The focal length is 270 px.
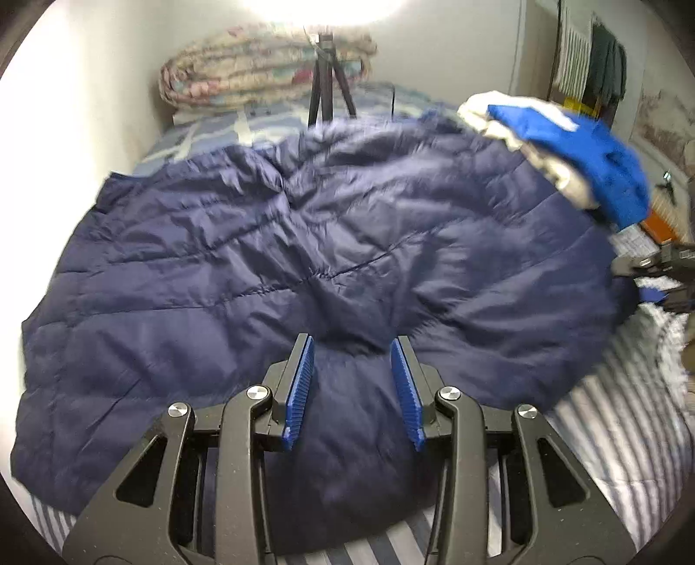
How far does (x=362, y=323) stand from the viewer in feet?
0.478

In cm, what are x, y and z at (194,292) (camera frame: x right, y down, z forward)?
(-10.3, 1.2, 15.7)

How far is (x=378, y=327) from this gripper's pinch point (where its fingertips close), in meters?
0.022

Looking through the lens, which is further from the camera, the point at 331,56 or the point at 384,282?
the point at 331,56

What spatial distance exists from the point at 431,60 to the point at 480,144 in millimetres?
1408

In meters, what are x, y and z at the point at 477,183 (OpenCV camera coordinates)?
(0.128, -0.092, 0.236)

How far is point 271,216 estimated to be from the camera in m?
0.217

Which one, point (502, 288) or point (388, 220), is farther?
point (388, 220)

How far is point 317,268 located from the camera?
0.572ft

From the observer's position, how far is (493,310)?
0.478ft

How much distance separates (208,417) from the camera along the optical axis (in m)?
0.068

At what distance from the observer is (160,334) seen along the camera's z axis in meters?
0.134

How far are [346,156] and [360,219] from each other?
107 mm

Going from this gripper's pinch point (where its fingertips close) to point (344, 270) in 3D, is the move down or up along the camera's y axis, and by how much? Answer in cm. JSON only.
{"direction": "up", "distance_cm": 3.8}

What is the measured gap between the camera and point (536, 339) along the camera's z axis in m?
0.132

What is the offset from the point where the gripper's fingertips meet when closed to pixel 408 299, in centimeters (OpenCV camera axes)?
(3.5, -2.1, 2.6)

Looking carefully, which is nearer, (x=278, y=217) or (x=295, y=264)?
(x=295, y=264)

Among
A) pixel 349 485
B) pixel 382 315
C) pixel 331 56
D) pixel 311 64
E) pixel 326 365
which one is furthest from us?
pixel 311 64

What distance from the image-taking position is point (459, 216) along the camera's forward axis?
20.7cm

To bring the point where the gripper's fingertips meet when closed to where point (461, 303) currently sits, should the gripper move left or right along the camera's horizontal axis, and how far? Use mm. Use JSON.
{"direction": "right", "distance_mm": 68}

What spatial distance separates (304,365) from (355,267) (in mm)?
87

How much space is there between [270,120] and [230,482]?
0.668 m

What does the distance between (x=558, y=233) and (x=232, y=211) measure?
0.307 meters

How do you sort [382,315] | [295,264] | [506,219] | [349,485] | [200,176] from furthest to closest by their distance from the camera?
[200,176], [506,219], [295,264], [382,315], [349,485]

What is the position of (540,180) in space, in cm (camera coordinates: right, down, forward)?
(22.0, -10.9, 23.7)

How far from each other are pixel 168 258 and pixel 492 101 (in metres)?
0.479

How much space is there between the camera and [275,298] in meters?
0.157
